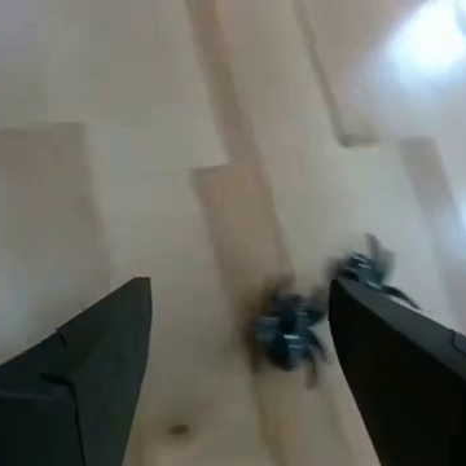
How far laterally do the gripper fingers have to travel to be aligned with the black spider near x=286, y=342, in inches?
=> I'd say 0.5 inches to the right.
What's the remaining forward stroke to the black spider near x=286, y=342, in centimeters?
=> It's 1.2 centimeters.
